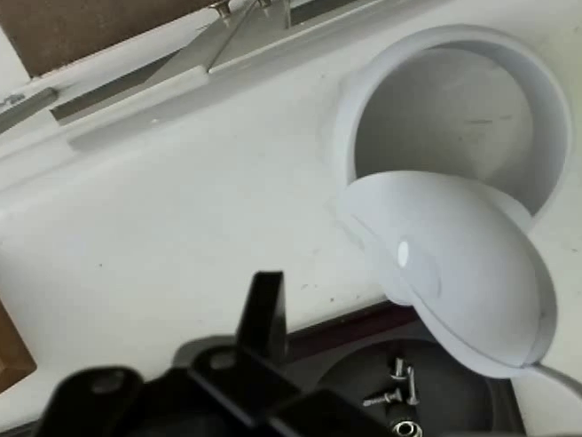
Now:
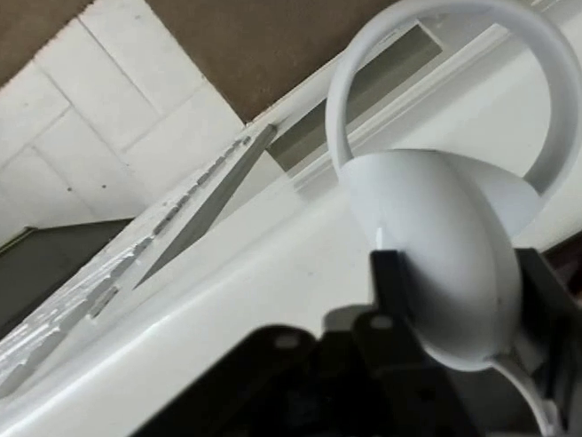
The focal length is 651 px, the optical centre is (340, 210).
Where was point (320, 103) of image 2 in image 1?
[117, 80]
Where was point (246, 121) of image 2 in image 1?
[32, 75]
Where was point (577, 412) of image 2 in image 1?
on the gripper
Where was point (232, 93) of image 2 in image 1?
[22, 40]
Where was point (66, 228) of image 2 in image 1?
out of view
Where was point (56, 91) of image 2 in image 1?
out of view
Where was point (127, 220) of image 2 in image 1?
out of view
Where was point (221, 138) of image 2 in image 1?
out of view
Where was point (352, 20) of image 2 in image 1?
out of view
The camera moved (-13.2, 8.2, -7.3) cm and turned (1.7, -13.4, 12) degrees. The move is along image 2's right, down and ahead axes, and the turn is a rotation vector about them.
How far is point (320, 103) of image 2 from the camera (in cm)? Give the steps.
Same point in image 1: (117, 80)
Lens distortion: small
With the camera's turn undone = (117, 80) rotated by (-1.7, 13.4, -12) degrees = (258, 137)
Parallax in x = 258 - 320 = -62 px
Pixels from centre = 258 - 340 = -82 px
Depth = (focal length * move right - pixels from centre * move ahead) / parallax = (651 * (-13.2) - (-82) * (-7.3)) / (-62) = (-8593.2 - 598.6) / (-62) = -9191.8 / (-62) = 148.3 cm
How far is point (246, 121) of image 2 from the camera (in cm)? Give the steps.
Same point in image 1: (32, 75)
Lens distortion: small
With the camera's turn undone = (32, 75) rotated by (-1.7, 13.4, -12) degrees = (186, 151)
Parallax in x = 186 - 246 = -60 px
Pixels from centre = 186 - 340 = -154 px
Depth = (focal length * move right - pixels from centre * move ahead) / parallax = (651 * (-13.2) - (-154) * (-7.3)) / (-60) = (-8593.2 - 1124.2) / (-60) = -9717.4 / (-60) = 162.0 cm
